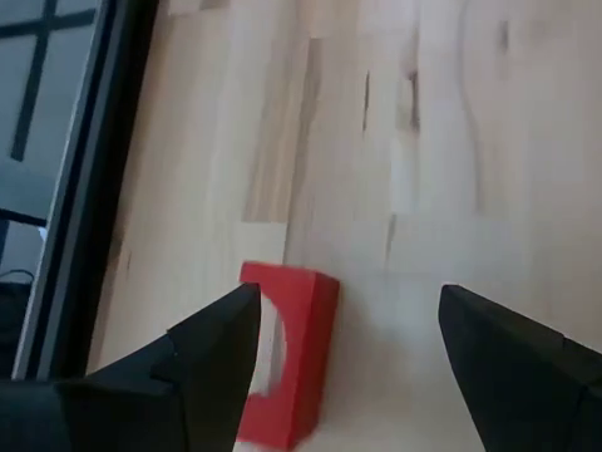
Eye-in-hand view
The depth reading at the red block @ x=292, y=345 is 139 mm.
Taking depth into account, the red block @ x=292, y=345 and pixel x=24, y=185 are 1320 mm apart.
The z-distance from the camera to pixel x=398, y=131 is 173 mm.
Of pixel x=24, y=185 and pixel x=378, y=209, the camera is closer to pixel x=378, y=209.
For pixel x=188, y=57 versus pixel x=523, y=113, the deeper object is pixel x=188, y=57.
